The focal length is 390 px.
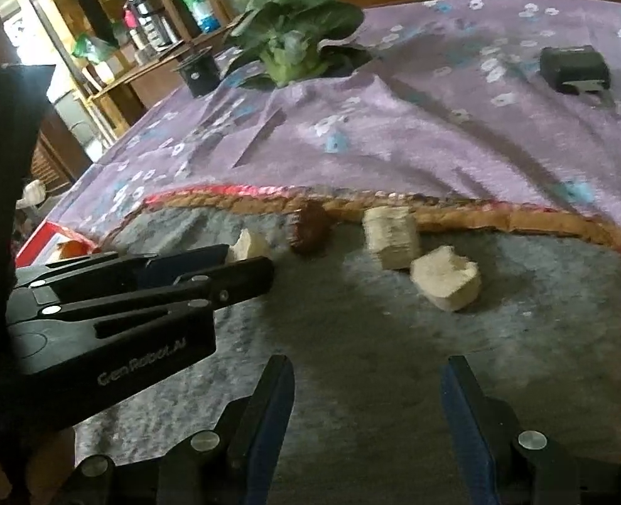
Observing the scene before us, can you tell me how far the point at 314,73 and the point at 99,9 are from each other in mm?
2182

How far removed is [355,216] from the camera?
0.659 feet

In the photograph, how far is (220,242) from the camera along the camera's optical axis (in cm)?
24.2

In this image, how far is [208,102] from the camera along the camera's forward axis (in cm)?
50.3

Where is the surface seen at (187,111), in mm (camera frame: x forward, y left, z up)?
(521, 184, 204)

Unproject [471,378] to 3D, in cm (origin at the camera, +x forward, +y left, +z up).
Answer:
(9.3, -4.2, -3.4)

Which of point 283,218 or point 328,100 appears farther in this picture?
point 328,100

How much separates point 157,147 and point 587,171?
1.510 ft

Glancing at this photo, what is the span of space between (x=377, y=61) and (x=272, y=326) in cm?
31.2

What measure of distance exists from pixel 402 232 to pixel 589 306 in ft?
0.27

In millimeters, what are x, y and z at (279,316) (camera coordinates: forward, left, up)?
(184, 15, -30)

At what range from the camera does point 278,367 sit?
0.11m

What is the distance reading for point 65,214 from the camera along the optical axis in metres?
0.47

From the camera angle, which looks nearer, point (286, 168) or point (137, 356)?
point (137, 356)

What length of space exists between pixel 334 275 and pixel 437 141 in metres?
0.10

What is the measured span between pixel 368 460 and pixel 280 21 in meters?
0.38

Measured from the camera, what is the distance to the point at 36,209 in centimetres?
312.9

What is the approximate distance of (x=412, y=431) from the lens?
122mm

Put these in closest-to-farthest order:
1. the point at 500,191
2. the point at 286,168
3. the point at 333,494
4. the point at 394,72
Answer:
the point at 333,494, the point at 500,191, the point at 286,168, the point at 394,72

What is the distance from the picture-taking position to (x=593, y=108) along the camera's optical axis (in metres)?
0.20

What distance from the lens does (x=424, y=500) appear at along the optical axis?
0.10 m

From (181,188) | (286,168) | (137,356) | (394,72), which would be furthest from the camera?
(394,72)

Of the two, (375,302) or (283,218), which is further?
(283,218)
